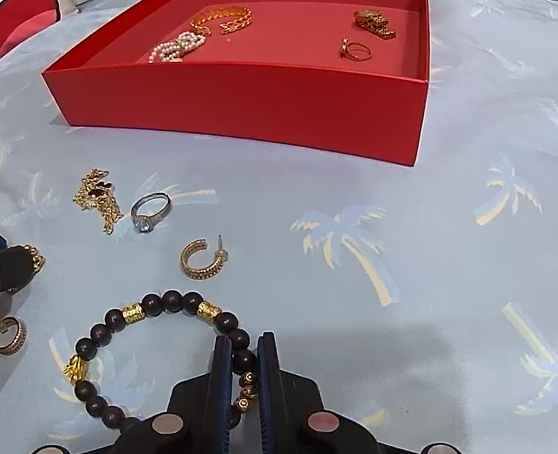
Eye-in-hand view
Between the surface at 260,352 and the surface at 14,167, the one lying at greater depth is the surface at 14,167.
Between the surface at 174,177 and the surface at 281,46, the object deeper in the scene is the surface at 281,46.
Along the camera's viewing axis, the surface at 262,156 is 0.199 meters out.
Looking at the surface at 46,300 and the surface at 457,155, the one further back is the surface at 457,155.
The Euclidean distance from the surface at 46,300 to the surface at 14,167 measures 0.136 meters.
